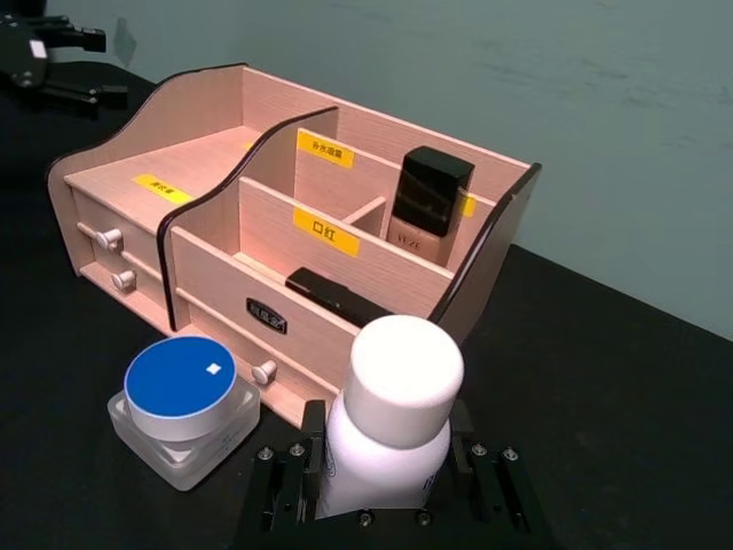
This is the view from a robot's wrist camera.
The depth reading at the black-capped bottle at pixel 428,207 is 10.4 in.
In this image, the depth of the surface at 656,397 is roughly 13.2 in.
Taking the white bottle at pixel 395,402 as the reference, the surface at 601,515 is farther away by 5.4 in.
